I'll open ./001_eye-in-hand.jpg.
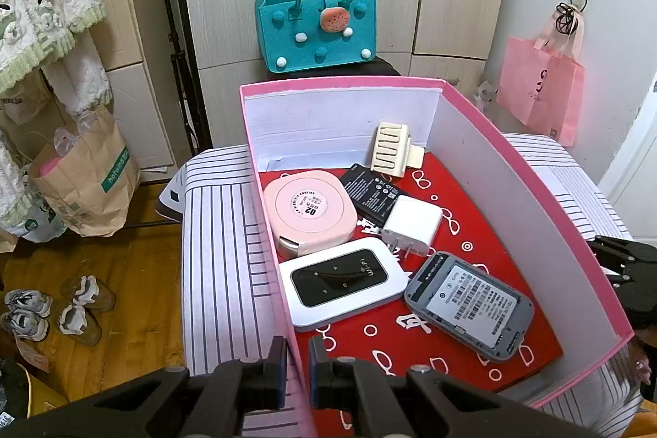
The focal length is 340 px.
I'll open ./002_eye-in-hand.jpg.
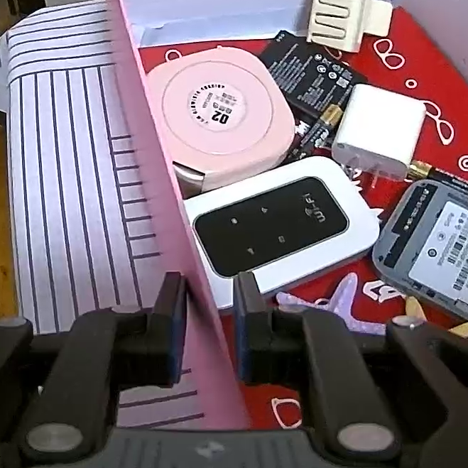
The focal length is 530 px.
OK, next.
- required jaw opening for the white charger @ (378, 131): 4.3 cm
